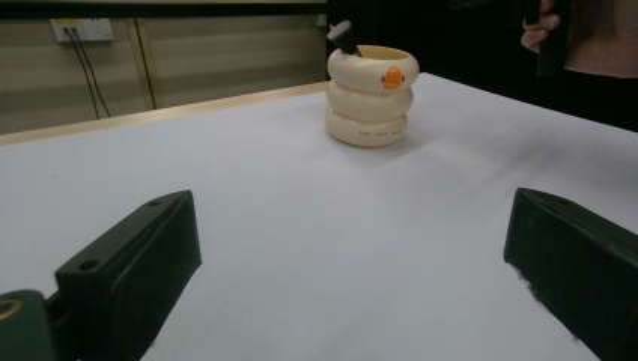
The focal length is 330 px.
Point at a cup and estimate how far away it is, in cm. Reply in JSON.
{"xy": [369, 92], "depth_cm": 34.8}
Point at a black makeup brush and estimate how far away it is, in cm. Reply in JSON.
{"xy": [342, 33], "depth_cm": 33.5}
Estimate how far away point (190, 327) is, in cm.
18.2
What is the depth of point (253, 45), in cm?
162.3
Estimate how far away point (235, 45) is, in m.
1.568
